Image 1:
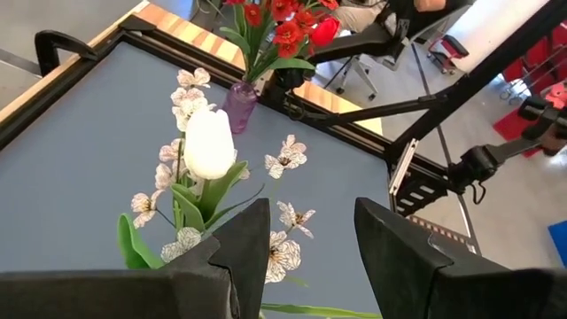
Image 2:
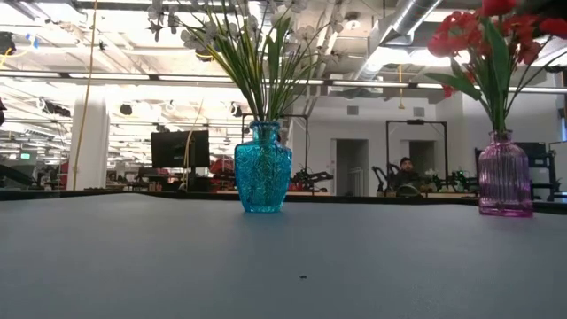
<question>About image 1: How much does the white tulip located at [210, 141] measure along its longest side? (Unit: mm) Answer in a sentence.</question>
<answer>The estimate for the length of the white tulip located at [210, 141] is 45 mm.</answer>
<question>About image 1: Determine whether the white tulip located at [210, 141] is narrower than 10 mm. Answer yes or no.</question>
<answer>no</answer>
